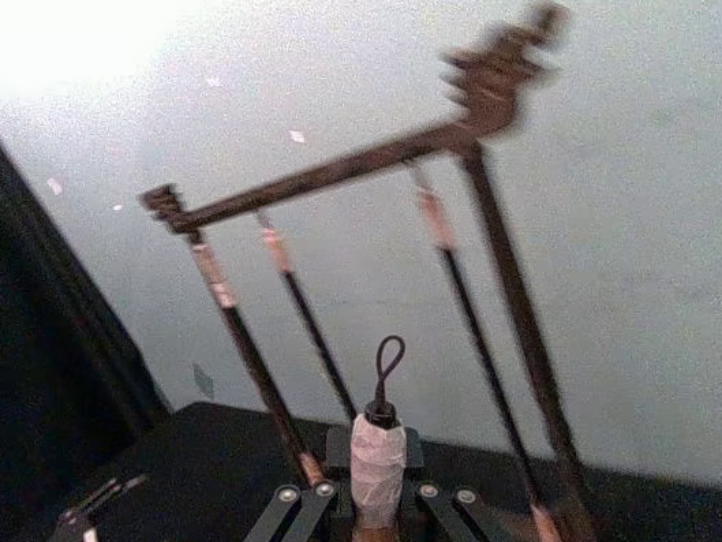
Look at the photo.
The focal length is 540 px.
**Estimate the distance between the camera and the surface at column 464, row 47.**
36.9 centimeters.

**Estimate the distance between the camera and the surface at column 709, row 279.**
34.8 centimeters.

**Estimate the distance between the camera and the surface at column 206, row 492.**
68.3 centimeters.

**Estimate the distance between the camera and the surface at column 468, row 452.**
56.2 centimeters.

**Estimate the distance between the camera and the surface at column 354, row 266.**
54.6 centimeters.

